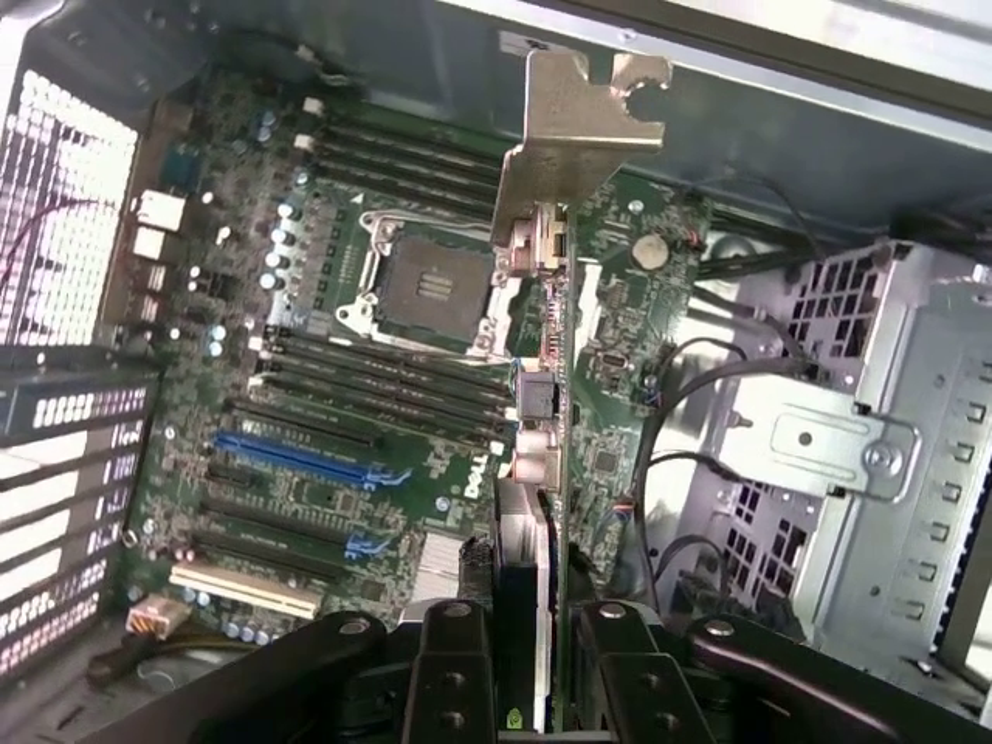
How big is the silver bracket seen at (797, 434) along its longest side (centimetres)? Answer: 8.8 cm.
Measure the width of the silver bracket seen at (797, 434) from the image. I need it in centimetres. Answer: 4.7 cm.
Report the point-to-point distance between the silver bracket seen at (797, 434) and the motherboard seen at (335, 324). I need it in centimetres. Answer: 24.8 cm.
